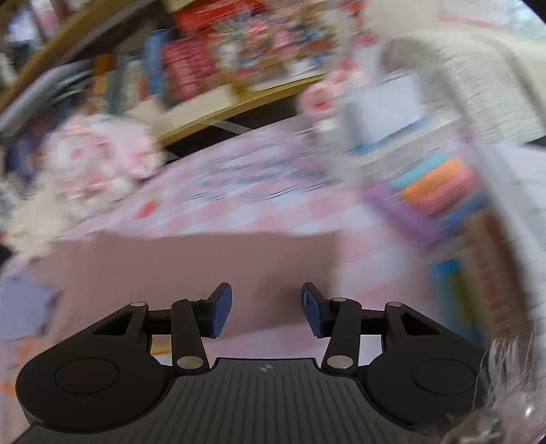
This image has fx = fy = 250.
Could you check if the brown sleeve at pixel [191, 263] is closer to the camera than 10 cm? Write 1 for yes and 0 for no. 0
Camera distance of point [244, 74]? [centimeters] 37.5
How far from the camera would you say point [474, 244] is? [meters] 0.120
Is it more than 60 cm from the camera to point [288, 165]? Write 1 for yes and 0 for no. 0
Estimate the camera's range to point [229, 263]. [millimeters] 214
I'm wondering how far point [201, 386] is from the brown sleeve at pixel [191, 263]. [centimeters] 18.8
